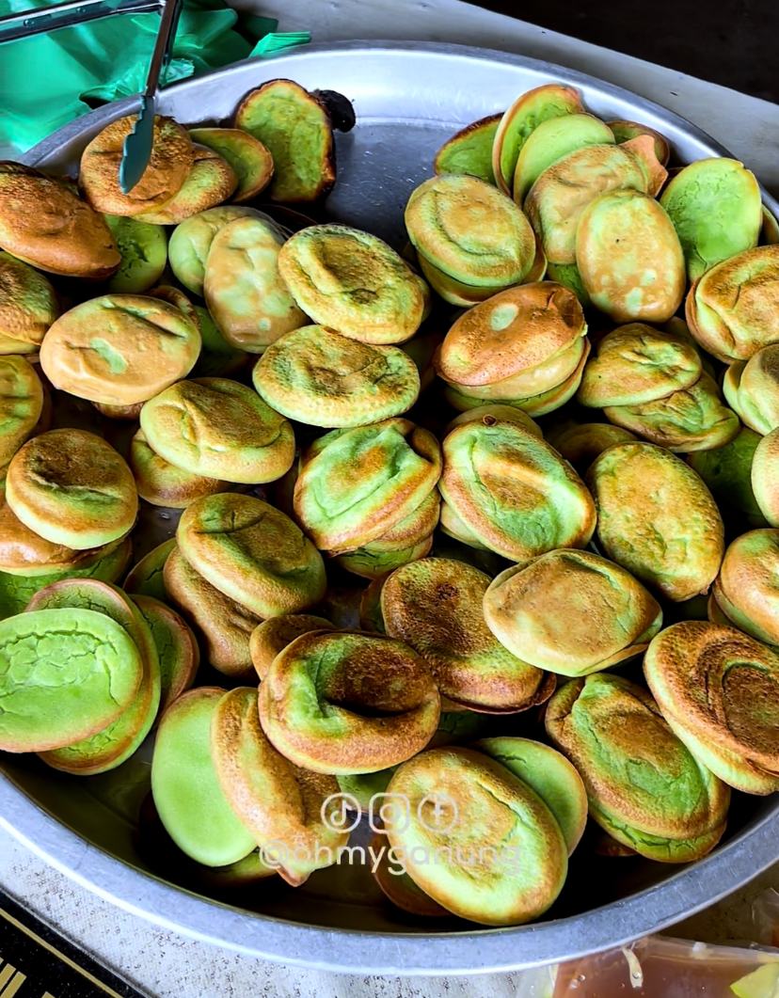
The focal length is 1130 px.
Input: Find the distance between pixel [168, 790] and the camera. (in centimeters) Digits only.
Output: 44.1
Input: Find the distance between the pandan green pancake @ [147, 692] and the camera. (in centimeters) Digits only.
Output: 45.0
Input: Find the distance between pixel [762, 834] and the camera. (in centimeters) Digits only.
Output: 43.1
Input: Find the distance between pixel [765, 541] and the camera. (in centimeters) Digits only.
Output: 46.1
